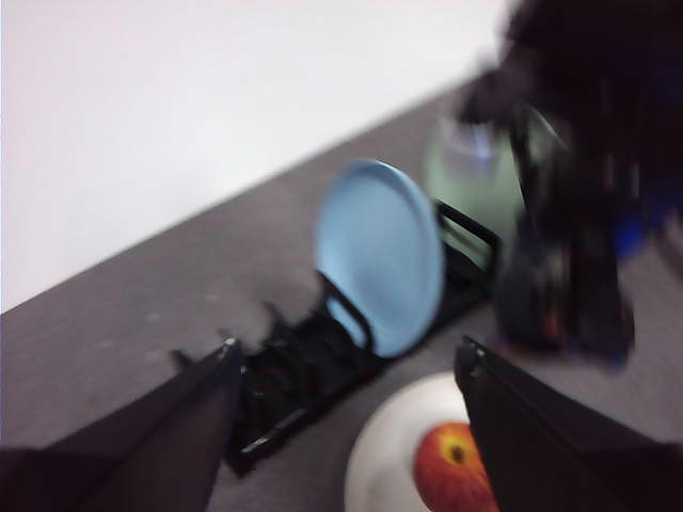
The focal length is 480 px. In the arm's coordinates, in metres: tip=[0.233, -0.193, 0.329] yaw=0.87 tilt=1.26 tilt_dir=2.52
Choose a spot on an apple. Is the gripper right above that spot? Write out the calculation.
Apple: at (449, 474)
Going straight down, the gripper lands: below the image
Error right in the image ~ 0.016 m
Error up in the image ~ 0.089 m
Image right, in the arm's axes = (cos(yaw), sin(yaw)) = (cos(0.87), sin(0.87)) = (0.645, 0.764)
Image up, in the arm's axes = (-sin(yaw), cos(yaw)) = (-0.764, 0.645)
Move = error right * image right + error up * image up = 0.016 * (0.645, 0.764) + 0.089 * (-0.764, 0.645) = (-0.058, 0.070) m
Target = tip + move = (0.233, -0.193) + (-0.058, 0.070) = (0.175, -0.123) m
Distance to move = sqrt((-0.058)**2 + 0.070**2) = 0.091 m
Lined up (within 0.02 m)? 0.091 >= 0.02, so no
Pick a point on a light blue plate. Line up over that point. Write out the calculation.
Light blue plate: at (378, 244)
Going straight down, the gripper lands: below the image
Error right in the image ~ -0.018 m
Error up in the image ~ 0.319 m
Image right, in the arm's axes = (cos(yaw), sin(yaw)) = (cos(0.87), sin(0.87)) = (0.645, 0.764)
Image up, in the arm's axes = (-sin(yaw), cos(yaw)) = (-0.764, 0.645)
Move = error right * image right + error up * image up = -0.018 * (0.645, 0.764) + 0.319 * (-0.764, 0.645) = (-0.255, 0.192) m
Target = tip + move = (0.233, -0.193) + (-0.255, 0.192) = (-0.022, -0.001) m
Distance to move = sqrt((-0.255)**2 + 0.192**2) = 0.319 m
Lined up already (within 0.02 m)? 0.319 >= 0.02, so no
